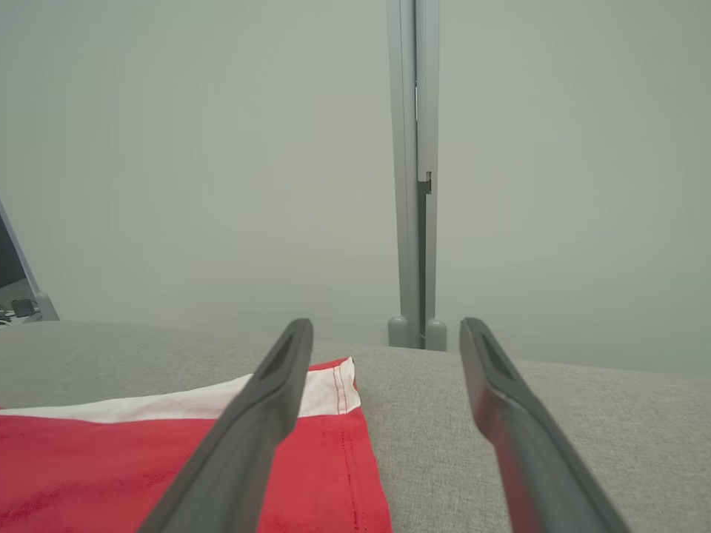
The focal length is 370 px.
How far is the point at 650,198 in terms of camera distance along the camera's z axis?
19.44 inches

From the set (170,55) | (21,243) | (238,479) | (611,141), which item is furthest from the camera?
(21,243)

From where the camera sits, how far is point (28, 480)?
0.618 ft

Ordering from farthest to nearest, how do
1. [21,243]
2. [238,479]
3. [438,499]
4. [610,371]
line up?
1. [21,243]
2. [610,371]
3. [438,499]
4. [238,479]

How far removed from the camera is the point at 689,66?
0.43 m

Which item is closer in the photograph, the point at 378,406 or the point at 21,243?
the point at 378,406

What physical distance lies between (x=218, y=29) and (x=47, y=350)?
20.90 inches

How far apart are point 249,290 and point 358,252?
0.867ft

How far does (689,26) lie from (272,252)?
2.306ft

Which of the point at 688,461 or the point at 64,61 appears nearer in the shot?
the point at 688,461

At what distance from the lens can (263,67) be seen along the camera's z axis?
0.62m

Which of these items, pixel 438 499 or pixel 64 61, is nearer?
pixel 438 499

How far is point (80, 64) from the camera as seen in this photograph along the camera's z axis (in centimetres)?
72.3

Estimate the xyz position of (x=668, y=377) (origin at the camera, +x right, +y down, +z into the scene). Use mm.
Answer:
(273, 96, 290)

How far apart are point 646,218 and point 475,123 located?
11.21 inches

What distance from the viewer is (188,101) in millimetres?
681

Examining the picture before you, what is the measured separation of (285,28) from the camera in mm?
588

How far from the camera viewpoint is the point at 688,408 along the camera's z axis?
248 millimetres

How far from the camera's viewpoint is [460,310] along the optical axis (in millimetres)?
649

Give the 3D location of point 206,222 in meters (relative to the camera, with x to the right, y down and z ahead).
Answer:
(-0.297, -0.086, 0.759)

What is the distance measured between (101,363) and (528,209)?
0.59 m

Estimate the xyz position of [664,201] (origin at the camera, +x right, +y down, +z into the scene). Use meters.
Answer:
(0.436, -0.093, 0.489)

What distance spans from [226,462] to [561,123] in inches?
23.12
